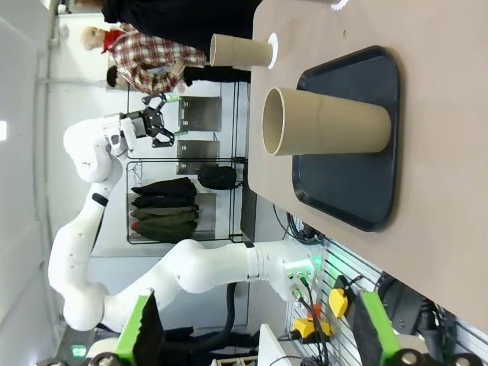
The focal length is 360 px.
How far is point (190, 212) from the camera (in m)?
3.963
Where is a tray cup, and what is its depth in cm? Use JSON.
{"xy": [327, 122], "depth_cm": 41.8}
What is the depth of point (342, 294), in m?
0.811
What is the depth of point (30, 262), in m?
3.435
